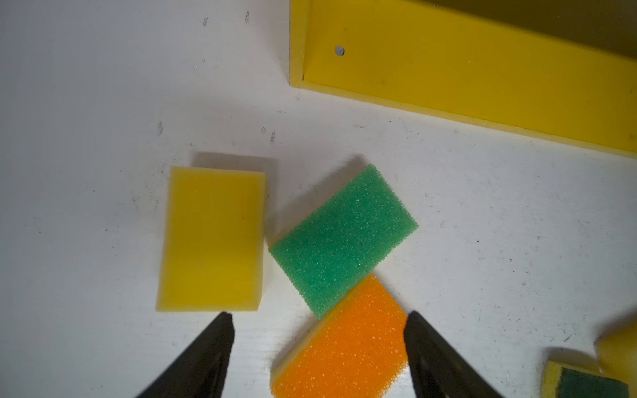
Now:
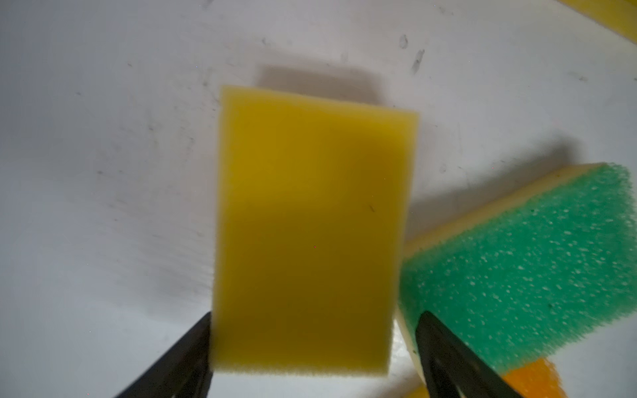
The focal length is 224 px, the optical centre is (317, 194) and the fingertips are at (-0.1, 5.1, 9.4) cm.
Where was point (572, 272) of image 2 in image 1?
[367, 222]
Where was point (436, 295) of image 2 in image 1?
[297, 254]
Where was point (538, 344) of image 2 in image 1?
[363, 267]
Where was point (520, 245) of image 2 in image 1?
[335, 215]
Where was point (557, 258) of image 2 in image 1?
[356, 217]
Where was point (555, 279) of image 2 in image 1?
[358, 228]
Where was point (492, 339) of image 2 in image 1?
[335, 271]
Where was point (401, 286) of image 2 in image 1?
[278, 254]
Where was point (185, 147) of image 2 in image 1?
[154, 206]
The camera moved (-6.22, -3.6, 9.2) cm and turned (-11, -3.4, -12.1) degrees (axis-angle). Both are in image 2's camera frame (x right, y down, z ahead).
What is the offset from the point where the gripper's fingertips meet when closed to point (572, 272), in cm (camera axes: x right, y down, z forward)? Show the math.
In image 1: (367, 222)
Lens distortion: small
Corrected for the turn = (367, 222) rotated by (11, 3.4, 12.1) degrees = (378, 191)
Parallax in x = 378 - 572 = -194 px
Pixels from centre = 378 - 317 = 61 px
Depth = (focal length * move right - pixels from centre * move ahead) / parallax = (224 * (-6.22) - 61 * 9.2) / (-194) = (-1393.28 - 561.2) / (-194) = -1954.48 / (-194) = 10.1 cm
Right of the camera: about 11.5 cm
Down from the camera: about 3.3 cm
From the fingertips = (right, down, depth) - fingertips = (11.5, 3.3, 10.1) - (-0.1, 5.1, 9.4) = (11.6, -1.8, 0.7) cm
Would closing now pinch that exact spot? no
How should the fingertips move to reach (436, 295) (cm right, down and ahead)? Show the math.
In image 1: (297, 254)
Lens distortion: small
Corrected for the turn = (297, 254) rotated by (11, 3.4, 12.1) degrees = (303, 206)
Parallax in x = 303 - 436 = -133 px
Pixels from centre = 303 - 317 = -14 px
Depth = (focal length * move right - pixels from centre * move ahead) / parallax = (224 * (-6.22) - (-14) * 9.2) / (-133) = (-1393.28 - (-128.8)) / (-133) = -1264.48 / (-133) = 9.5 cm
Right of the camera: about 5.0 cm
Down from the camera: about 4.0 cm
From the fingertips = (right, down, depth) - fingertips = (5.0, 4.0, 9.5) - (-0.1, 5.1, 9.4) = (5.1, -1.1, 0.1) cm
Would closing now pinch that exact spot? no
